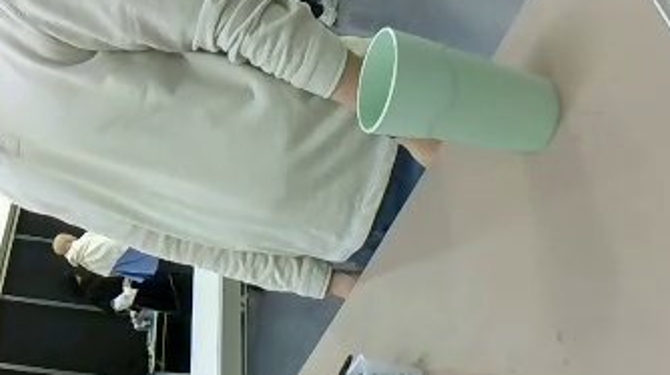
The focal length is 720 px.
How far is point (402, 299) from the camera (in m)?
0.876
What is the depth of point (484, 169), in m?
0.713
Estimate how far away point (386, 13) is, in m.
3.675
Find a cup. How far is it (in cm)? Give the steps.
Position in the image: (456, 93)
Edge pixels: (359, 77), (558, 116)
Apparent span = √((558 - 359)² + (116 - 77)²) = 203 px
Physical span ≈ 17.2 cm
Depth = focal length · physical span / apparent span = 720 · 17.2 / 203 = 61.0 cm
